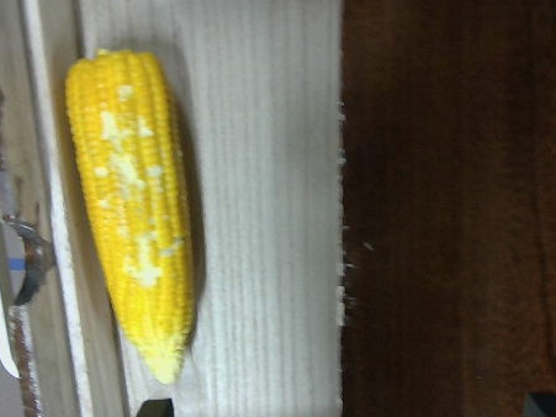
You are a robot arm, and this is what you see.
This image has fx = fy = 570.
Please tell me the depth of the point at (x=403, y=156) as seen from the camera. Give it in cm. 22.5 cm
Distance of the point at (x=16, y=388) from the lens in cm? 48.7 cm
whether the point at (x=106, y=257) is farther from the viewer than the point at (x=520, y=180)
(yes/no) Yes
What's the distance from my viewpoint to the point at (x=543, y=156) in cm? 22.4 cm
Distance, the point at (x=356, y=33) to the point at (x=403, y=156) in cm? 5.0 cm
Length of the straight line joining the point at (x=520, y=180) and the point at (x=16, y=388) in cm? 44.0 cm
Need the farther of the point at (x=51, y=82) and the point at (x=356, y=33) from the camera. The point at (x=51, y=82)
